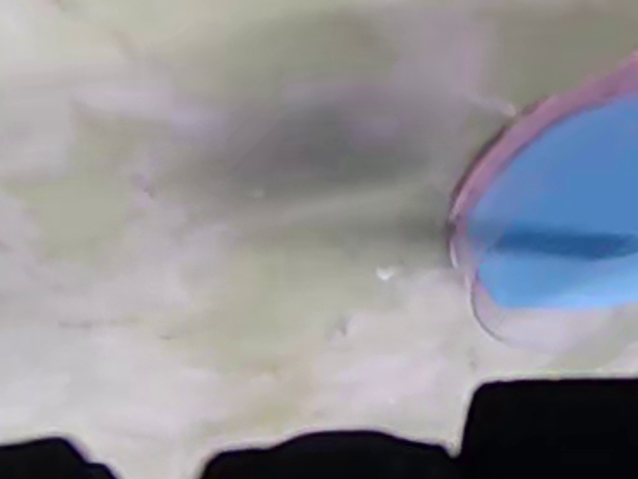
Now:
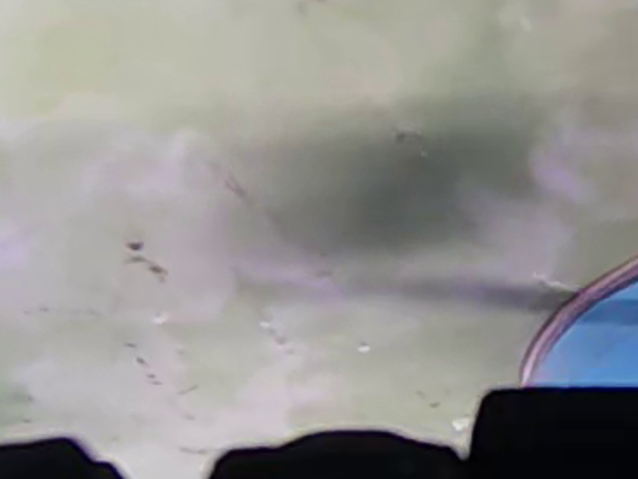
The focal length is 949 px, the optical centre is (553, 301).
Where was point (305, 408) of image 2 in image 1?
[199, 268]
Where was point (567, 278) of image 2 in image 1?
[497, 94]
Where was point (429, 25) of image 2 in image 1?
out of view
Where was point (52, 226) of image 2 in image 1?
out of view
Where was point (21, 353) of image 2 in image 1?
out of view
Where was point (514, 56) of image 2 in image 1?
out of view
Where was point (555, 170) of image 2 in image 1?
out of view
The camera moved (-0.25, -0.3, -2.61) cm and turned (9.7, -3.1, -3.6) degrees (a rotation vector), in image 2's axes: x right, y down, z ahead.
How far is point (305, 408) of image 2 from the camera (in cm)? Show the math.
Match in image 1: (199, 268)
Lens distortion: small
With the camera's turn undone = (199, 268) rotated by (-9.7, 3.1, 3.6) degrees = (252, 408)
Shift in x = 252 − 305 = -53 px
Pixels from centre = 252 − 553 = -301 px
Depth = (focal length × move right − pixels from centre × move ahead) ÷ shift = (949 × (-0.25) − (-301) × (-2.61)) ÷ (-53) = (-237.25 − 785.61) ÷ (-53) = -1022.86 ÷ (-53) = 19.3 cm
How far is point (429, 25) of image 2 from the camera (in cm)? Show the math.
Match in image 1: out of view, so can't triangulate
Depth by eye ≈ 12.6 cm
